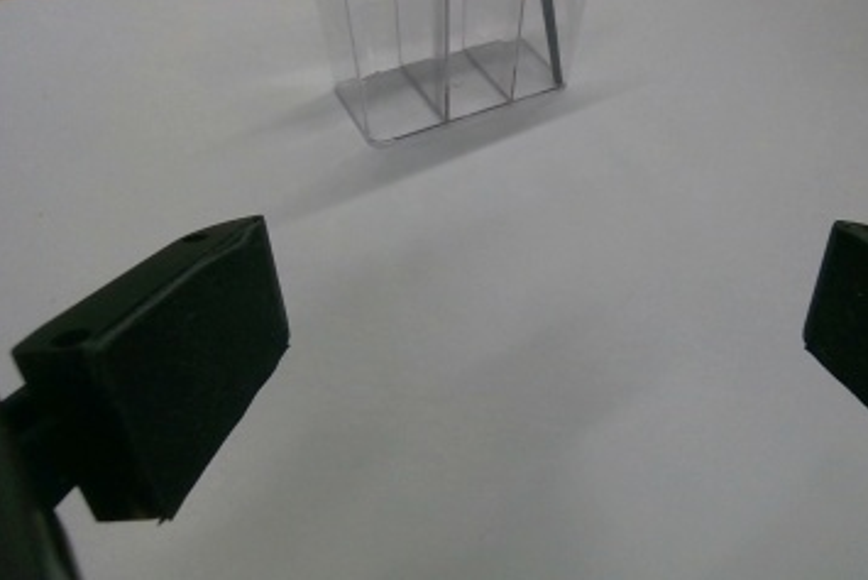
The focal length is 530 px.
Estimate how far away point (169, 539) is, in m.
0.167
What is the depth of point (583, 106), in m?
0.310
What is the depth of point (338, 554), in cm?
16.9
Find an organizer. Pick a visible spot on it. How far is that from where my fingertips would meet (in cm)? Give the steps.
Where the fingertips would meet: at (539, 263), depth ~ 10.8 cm
Organizer: at (441, 57), depth ~ 25.6 cm
Forward = object depth - fingertip depth = 25.6 - 10.8 = 14.8 cm
Right of the fingertips ~ -4.1 cm
Down from the fingertips ~ -10.6 cm
Straight-line distance = sqrt(forward**2 + right**2 + down**2) = sqrt(14.8**2 + (-4.1)**2 + (-10.6)**2) = 18.7 cm
